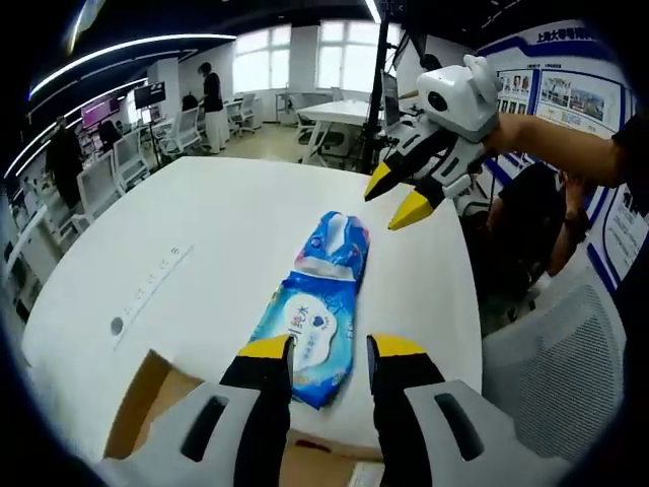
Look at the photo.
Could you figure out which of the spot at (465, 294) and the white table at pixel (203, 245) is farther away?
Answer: white table at pixel (203, 245)
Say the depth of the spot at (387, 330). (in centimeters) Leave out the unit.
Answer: 28
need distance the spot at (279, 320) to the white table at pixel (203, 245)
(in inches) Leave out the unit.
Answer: 10
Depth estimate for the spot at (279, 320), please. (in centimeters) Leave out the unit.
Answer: 25
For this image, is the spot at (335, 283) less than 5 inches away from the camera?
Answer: No.
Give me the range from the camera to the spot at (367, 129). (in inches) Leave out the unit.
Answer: 32
